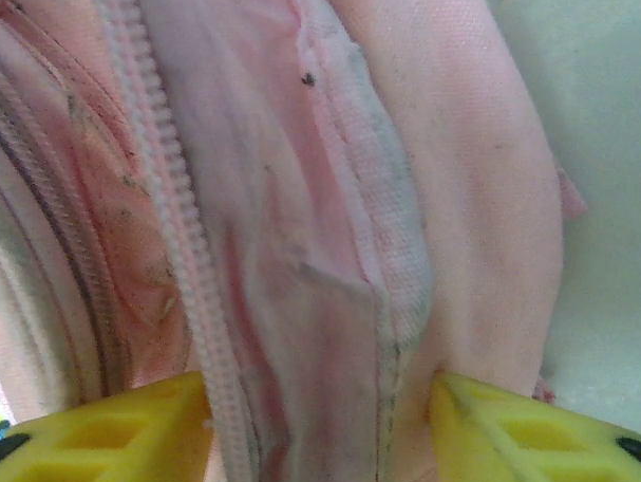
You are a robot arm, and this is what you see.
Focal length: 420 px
[INFO] depth of the point at (295, 180): 7.9 centimetres.
[INFO] lens-to-pink zipper at pixel (159, 201) distance: 6.6 centimetres.
[INFO] the pink zipper at pixel (159, 201) ↔ the point at (250, 69) distance: 2.9 centimetres.
[INFO] the point at (213, 471) camera distance: 8.7 centimetres.
[INFO] Distance (the point at (132, 258), the point at (295, 180)): 4.3 centimetres.
[INFO] the point at (595, 230) distance from lens: 9.9 centimetres.
